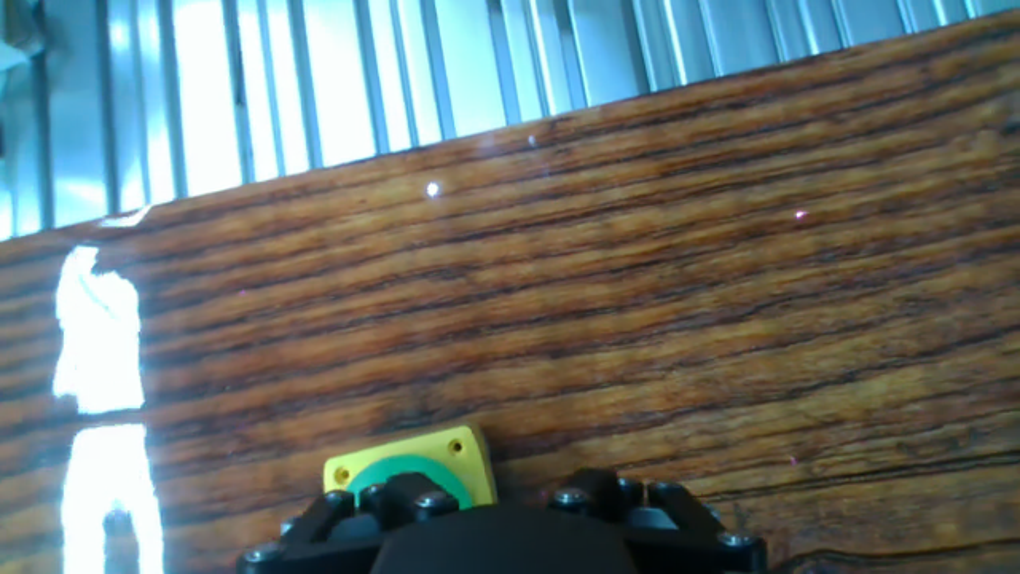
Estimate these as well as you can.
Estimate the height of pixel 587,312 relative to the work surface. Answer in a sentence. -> Measured up from the work surface, pixel 587,312 is at 0.0 inches.
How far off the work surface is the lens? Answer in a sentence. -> The lens's height over the work surface is 15.7 inches.
